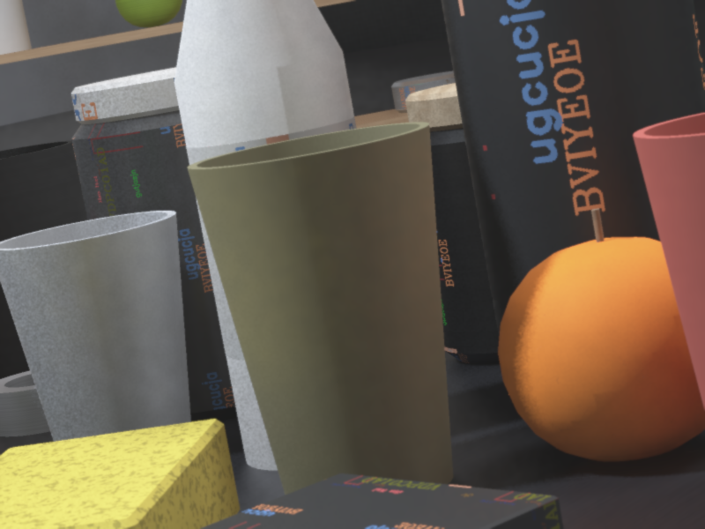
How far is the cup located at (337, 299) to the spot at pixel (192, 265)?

about 186mm

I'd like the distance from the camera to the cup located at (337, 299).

about 595mm

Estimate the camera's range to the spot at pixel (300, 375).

about 604mm

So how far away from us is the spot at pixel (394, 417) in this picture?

about 607mm

